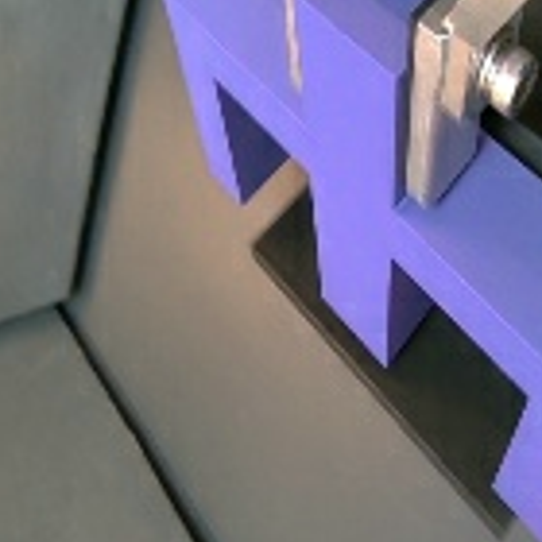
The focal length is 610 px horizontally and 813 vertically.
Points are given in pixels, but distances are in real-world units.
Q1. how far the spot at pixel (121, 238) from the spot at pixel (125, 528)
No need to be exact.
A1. 122 mm

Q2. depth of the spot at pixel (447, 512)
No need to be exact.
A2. 231 mm

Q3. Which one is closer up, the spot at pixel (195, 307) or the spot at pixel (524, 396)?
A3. The spot at pixel (524, 396)

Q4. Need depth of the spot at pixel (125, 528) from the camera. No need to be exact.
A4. 345 mm

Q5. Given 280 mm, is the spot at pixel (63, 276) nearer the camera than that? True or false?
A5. False

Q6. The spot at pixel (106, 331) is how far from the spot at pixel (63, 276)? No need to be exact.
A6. 37 mm

